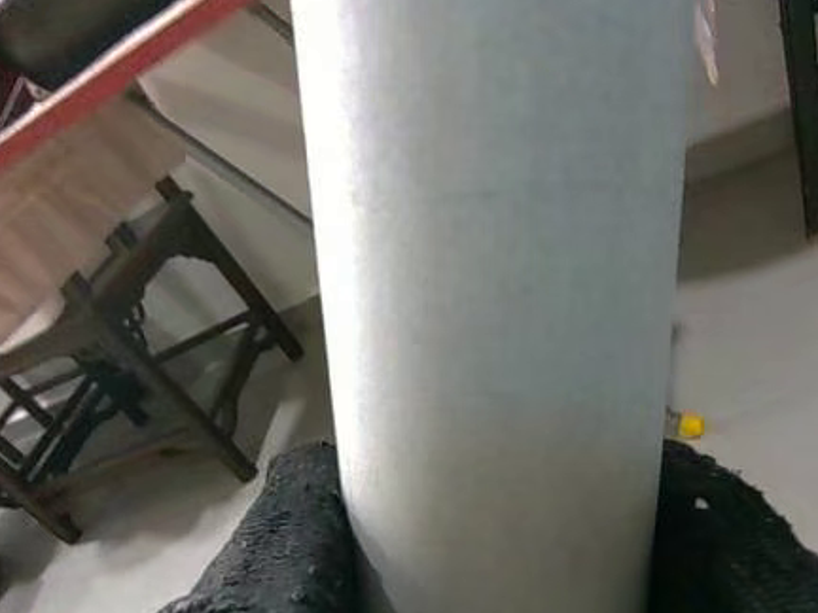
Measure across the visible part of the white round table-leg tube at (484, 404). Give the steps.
Physical size ≈ 3.1 cm
Edge pixels: (334, 404), (663, 404)
Size in the image = 663 - 334 = 329 px
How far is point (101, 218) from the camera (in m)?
1.093
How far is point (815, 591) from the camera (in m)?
0.062
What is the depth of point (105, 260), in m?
1.251
